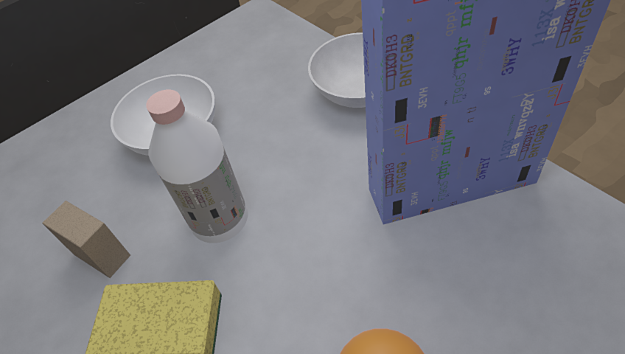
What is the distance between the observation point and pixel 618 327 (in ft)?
1.44

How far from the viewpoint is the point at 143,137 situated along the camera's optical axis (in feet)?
2.13

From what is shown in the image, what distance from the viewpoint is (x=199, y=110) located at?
2.182 ft

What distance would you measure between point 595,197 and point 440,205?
0.540 ft

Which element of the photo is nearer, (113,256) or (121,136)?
(113,256)

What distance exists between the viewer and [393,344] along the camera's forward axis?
0.38 meters

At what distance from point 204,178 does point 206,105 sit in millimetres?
221

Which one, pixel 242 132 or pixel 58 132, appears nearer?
pixel 242 132

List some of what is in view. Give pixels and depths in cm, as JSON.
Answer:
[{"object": "bottle", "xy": [195, 169], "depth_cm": 44.7}, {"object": "box", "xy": [87, 238], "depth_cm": 48.3}]

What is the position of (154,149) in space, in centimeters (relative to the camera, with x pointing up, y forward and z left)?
(2.5, 44.6, 14.4)

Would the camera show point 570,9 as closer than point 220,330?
Yes

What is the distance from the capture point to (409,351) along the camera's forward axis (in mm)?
380

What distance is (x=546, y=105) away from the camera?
17.39 inches

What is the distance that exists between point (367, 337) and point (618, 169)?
1.36 meters

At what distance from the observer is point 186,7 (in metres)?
0.89

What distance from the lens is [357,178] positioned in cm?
57.6

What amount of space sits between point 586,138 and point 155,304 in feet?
4.83

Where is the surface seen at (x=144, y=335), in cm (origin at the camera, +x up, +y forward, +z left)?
(-14.6, 45.2, 15.5)
